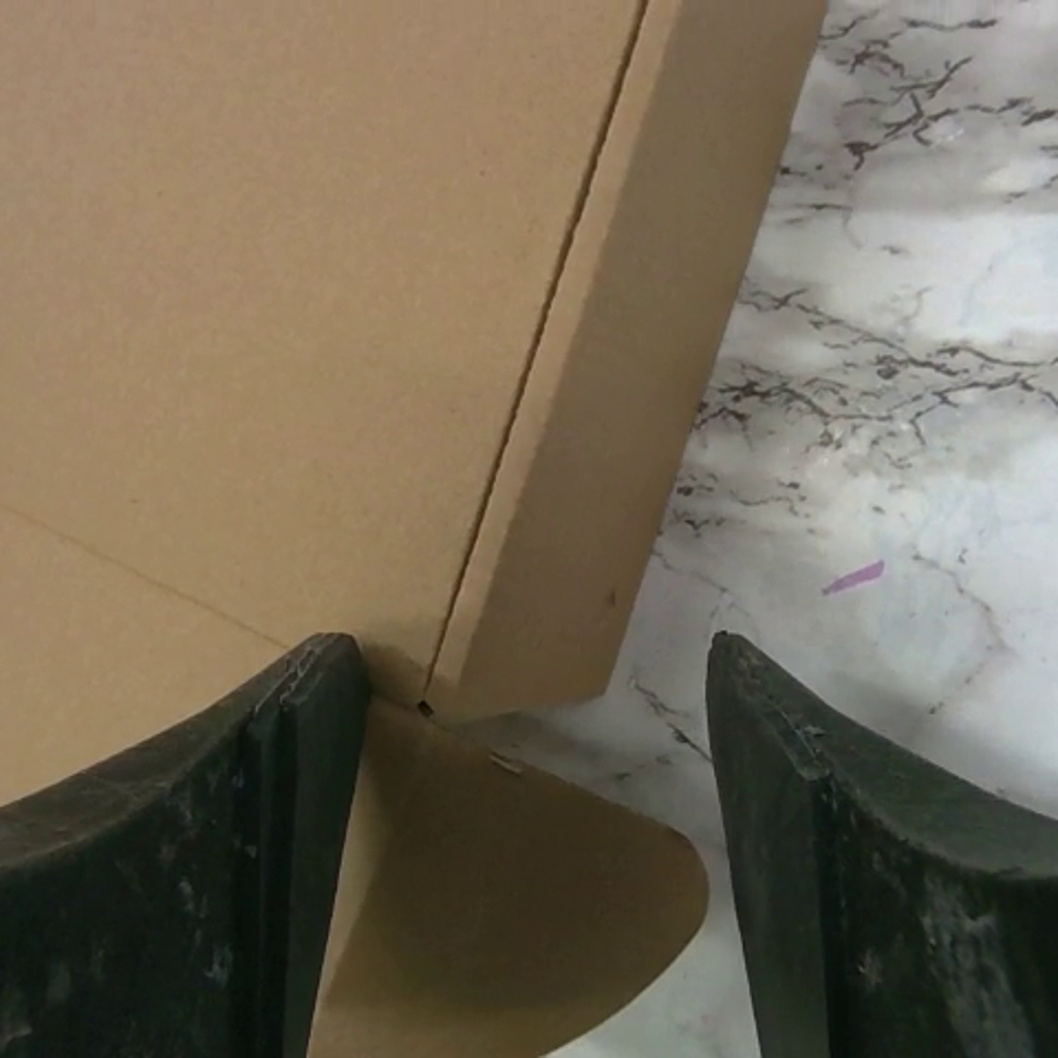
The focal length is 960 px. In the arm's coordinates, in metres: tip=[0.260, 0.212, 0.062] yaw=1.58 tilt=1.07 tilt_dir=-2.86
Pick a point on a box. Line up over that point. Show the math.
Box: at (239, 285)
Going straight down, the gripper lands at: (653, 657)
Offset right in the image ≈ -0.049 m
Offset up in the image ≈ 0.064 m
Image right, in the arm's axes = (cos(yaw), sin(yaw)) = (cos(1.58), sin(1.58)) = (-0.009, 1.000)
Image up, in the arm's axes = (-sin(yaw), cos(yaw)) = (-1.000, -0.009)
Move = offset right · image right + offset up · image up = -0.049 · (-0.009, 1.000) + 0.064 · (-1.000, -0.009) = (-0.064, -0.050) m
Target = tip + move = (0.260, 0.212) + (-0.064, -0.050) = (0.196, 0.162) m
Length of the move = √((-0.064)² + (-0.050)²) = 0.081 m
Lined up to begin with (within 0.02 m)? 0.081 ≥ 0.02, so no
